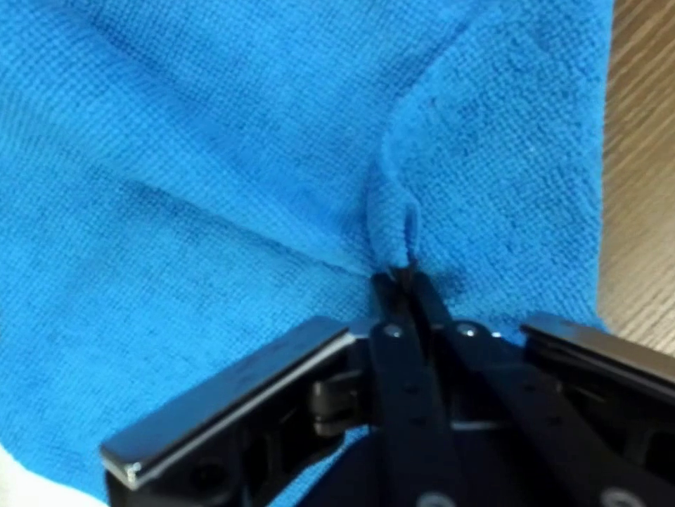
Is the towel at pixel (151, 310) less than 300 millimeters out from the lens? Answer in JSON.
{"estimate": true}
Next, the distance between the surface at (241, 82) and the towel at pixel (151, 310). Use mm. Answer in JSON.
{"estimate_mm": 82}
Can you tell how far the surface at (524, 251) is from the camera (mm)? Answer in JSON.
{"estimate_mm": 157}
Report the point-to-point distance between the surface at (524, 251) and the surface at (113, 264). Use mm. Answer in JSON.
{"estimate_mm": 133}
